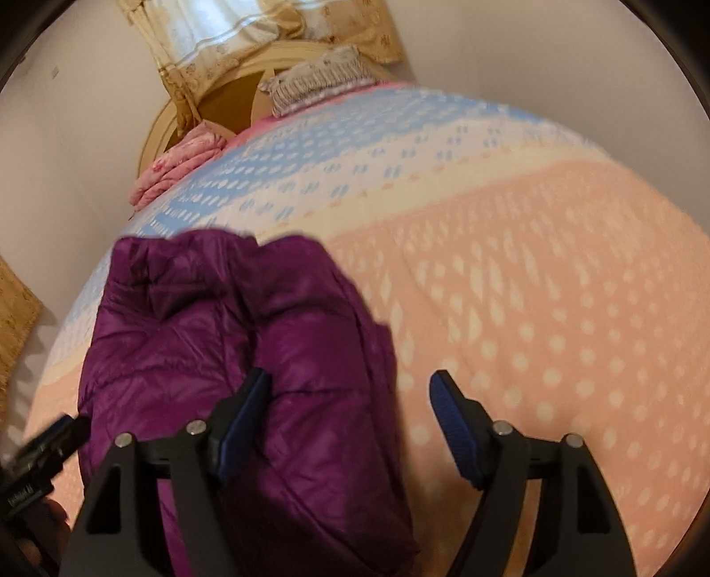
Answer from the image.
Measured from the camera, the farther of the surface at (x=472, y=429) and the surface at (x=517, y=125) is the surface at (x=517, y=125).
Measured from the camera, the farther of the surface at (x=485, y=509) and the surface at (x=342, y=236) is the surface at (x=342, y=236).
Measured from the camera, the farther of the surface at (x=396, y=403) and the surface at (x=482, y=134) is the surface at (x=482, y=134).
Measured from the camera, the surface at (x=540, y=293) is 15.6 centimeters away.
